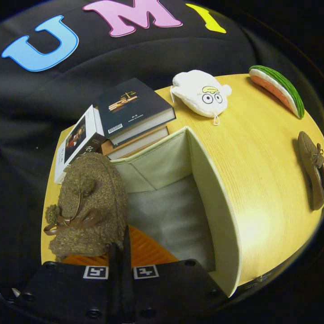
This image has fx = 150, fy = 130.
### Depth-wise, which is further back, pixel (x=199, y=170) or the open storage box located at (x=216, y=202)?
Pixel (x=199, y=170).

### dist the fuzzy brown shoe located at (x=88, y=202) to the open storage box located at (x=216, y=202) in centimetres? Write numbers in words.
Fifteen centimetres.

### does the fuzzy brown shoe located at (x=88, y=202) exceed 8 centimetres in distance from the camera
Yes.

### When you look at this photo, can you tell me which of the two, pixel (x=38, y=105) or pixel (x=125, y=242), is positioned farther away from the camera that took it?
Pixel (x=38, y=105).

### Estimate how far from the lens pixel (x=117, y=83) is. I need it in centimetres. Write numbers in words.
Fifty-seven centimetres.

